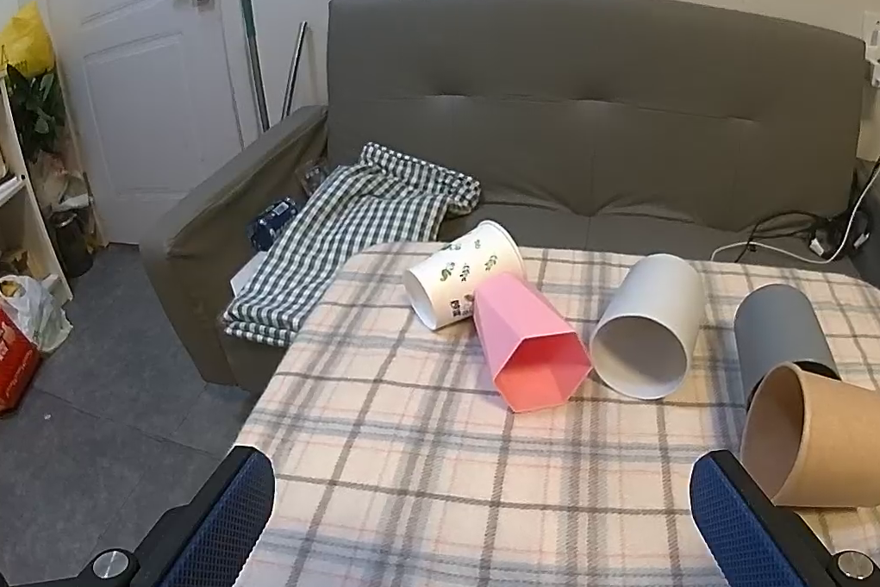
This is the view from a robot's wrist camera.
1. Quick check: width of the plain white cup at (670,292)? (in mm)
64 mm
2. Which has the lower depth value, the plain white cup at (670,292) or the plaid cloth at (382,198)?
the plain white cup
